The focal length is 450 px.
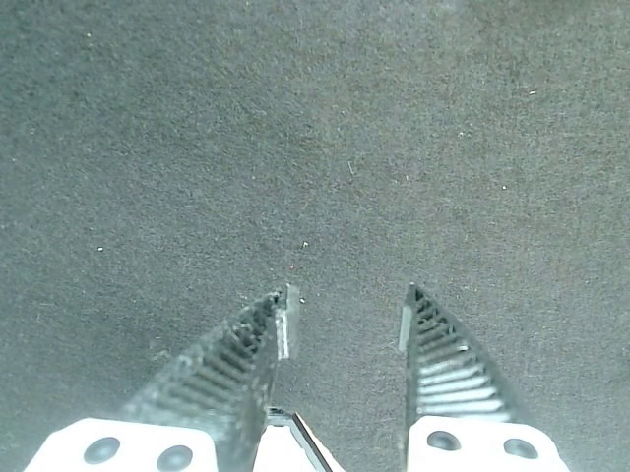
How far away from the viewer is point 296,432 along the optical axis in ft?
0.69

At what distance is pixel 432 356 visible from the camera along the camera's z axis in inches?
3.88

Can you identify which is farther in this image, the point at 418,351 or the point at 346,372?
the point at 346,372

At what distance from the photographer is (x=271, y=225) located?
0.599ft

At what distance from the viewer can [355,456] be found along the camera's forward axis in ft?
0.72

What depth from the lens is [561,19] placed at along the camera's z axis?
0.16m

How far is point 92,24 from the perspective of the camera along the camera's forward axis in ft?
0.52

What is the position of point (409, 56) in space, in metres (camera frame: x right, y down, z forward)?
(0.037, -0.064, 0.165)

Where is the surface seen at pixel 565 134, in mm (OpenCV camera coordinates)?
(100, -37, 175)

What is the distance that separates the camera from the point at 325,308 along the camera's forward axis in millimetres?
195

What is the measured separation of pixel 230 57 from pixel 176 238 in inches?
2.91

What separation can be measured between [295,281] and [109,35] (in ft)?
0.38

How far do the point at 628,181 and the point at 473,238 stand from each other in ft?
0.21

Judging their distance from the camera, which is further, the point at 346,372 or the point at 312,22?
the point at 346,372

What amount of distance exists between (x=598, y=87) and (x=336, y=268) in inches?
4.85

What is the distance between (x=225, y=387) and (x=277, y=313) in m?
0.03

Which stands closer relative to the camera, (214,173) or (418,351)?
(418,351)

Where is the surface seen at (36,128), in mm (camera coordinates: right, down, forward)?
(-103, -38, 169)

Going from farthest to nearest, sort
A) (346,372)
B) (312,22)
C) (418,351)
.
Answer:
(346,372), (312,22), (418,351)

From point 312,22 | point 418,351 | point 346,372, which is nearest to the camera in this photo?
point 418,351

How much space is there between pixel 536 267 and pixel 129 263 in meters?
0.17

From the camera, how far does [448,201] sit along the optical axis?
0.18 meters

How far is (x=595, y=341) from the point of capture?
20.4 centimetres
